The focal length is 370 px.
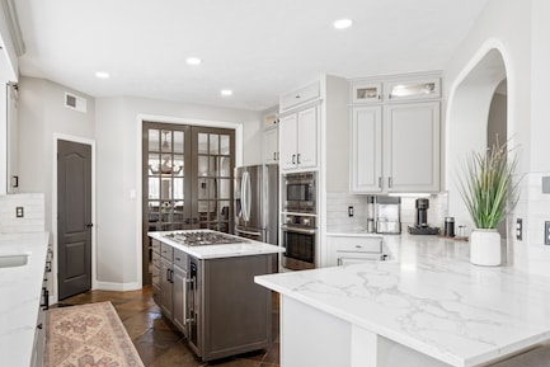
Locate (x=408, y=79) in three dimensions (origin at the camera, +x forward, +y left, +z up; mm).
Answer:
(4035, -1385, 1086)

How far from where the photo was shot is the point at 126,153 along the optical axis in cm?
462

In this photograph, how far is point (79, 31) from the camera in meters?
2.82

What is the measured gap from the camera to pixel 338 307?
120 cm

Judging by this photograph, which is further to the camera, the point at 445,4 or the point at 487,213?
the point at 445,4

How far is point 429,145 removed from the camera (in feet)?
12.9

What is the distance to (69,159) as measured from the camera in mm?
4202

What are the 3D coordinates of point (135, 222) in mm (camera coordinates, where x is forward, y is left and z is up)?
(4629, 1834, -519)

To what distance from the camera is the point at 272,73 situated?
396 centimetres

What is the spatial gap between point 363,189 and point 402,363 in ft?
9.85

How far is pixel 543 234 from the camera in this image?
5.94ft

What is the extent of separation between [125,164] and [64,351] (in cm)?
251

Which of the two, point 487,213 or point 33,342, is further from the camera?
point 487,213

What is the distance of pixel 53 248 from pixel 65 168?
94 cm

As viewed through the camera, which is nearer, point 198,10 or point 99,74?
point 198,10

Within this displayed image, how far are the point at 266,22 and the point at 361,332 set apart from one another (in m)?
2.37

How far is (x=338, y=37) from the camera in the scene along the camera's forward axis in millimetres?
3128

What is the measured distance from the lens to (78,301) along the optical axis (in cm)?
399

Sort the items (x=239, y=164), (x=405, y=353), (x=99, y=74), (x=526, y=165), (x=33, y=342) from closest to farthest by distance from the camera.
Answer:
(x=33, y=342), (x=405, y=353), (x=526, y=165), (x=99, y=74), (x=239, y=164)

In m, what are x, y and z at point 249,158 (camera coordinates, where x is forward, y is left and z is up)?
(5.55, 0.40, 0.38)

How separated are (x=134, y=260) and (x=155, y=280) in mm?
1099

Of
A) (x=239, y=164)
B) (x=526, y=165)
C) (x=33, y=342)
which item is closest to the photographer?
(x=33, y=342)

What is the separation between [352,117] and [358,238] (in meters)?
1.32
